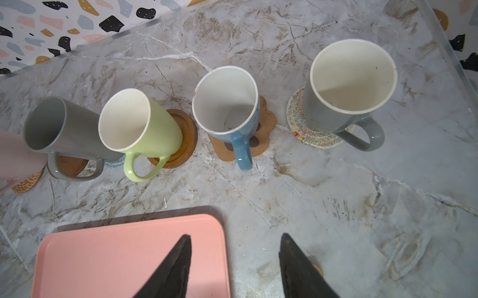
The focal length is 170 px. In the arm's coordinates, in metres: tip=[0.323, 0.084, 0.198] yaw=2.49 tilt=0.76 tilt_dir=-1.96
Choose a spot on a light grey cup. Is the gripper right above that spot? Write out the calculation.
Light grey cup: pixel (67, 140)
Spot straight below the gripper: (261, 212)
Offset right in the image ≈ -0.260 m
Offset up in the image ≈ 0.097 m
Image right, in the arm's axes = (cos(yaw), sin(yaw)) = (cos(2.49), sin(2.49)) = (-0.795, 0.606)
Image up, in the arm's axes = (-sin(yaw), cos(yaw)) = (-0.606, -0.795)
Move = offset right · image right + offset up · image up = -0.260 · (-0.795, 0.606) + 0.097 · (-0.606, -0.795) = (0.148, -0.235) m
New position = tip + move = (0.323, 0.084) + (0.148, -0.235) = (0.471, -0.151) m
Distance to move = √(0.148² + (-0.235)²) = 0.278 m
Lined up (within 0.02 m)? 0.278 ≥ 0.02, so no
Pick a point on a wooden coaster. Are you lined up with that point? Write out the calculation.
Wooden coaster: pixel (178, 158)
Spot straight below the gripper: (261, 212)
Offset right in the image ≈ -0.144 m
Offset up in the image ≈ 0.085 m
Image right, in the arm's axes = (cos(yaw), sin(yaw)) = (cos(2.49), sin(2.49)) = (-0.795, 0.606)
Image up, in the arm's axes = (-sin(yaw), cos(yaw)) = (-0.606, -0.795)
Move = offset right · image right + offset up · image up = -0.144 · (-0.795, 0.606) + 0.085 · (-0.606, -0.795) = (0.063, -0.155) m
New position = tip + move = (0.323, 0.084) + (0.063, -0.155) = (0.386, -0.071) m
Distance to move = √(0.063² + (-0.155)²) = 0.167 m
Lined up (within 0.02 m)? 0.167 ≥ 0.02, so no
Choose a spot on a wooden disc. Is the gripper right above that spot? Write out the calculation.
Wooden disc: pixel (72, 166)
Spot straight below the gripper: (261, 212)
Offset right in the image ≈ -0.397 m
Offset up in the image ≈ 0.083 m
Image right, in the arm's axes = (cos(yaw), sin(yaw)) = (cos(2.49), sin(2.49)) = (-0.795, 0.606)
Image up, in the arm's axes = (-sin(yaw), cos(yaw)) = (-0.606, -0.795)
Move = offset right · image right + offset up · image up = -0.397 · (-0.795, 0.606) + 0.083 · (-0.606, -0.795) = (0.265, -0.307) m
New position = tip + move = (0.323, 0.084) + (0.265, -0.307) = (0.588, -0.223) m
Distance to move = √(0.265² + (-0.307)²) = 0.406 m
Lined up (within 0.02 m)? 0.406 ≥ 0.02, so no
